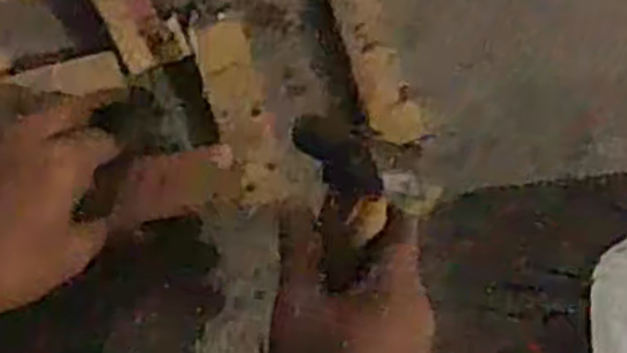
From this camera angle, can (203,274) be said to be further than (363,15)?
No

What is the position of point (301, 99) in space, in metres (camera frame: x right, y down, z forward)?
(-0.007, -0.046, 0.578)

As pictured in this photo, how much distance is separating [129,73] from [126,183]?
6.5 cm

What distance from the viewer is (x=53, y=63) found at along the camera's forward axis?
21.32 inches

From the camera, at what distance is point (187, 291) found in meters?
0.522

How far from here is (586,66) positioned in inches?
24.15

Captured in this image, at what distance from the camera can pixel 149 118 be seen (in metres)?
0.554

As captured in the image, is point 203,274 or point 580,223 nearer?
point 203,274

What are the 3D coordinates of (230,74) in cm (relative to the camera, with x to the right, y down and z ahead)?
(-4.9, -6.0, 56.9)

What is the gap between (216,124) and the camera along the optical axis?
0.563m

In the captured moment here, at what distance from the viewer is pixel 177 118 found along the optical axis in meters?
0.557

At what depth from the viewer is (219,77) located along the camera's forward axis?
0.569 meters

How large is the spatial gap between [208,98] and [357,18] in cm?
10.3

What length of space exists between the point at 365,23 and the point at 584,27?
13.9 cm

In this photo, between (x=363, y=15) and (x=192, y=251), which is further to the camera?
(x=363, y=15)

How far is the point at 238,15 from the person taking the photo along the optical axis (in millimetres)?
572

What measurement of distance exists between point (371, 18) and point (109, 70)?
0.527ft

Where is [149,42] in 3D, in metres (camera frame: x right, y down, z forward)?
(-0.095, -0.078, 0.557)

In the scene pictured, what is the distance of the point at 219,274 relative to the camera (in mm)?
527

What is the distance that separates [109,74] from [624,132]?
1.038 feet

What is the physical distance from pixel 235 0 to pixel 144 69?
69 millimetres
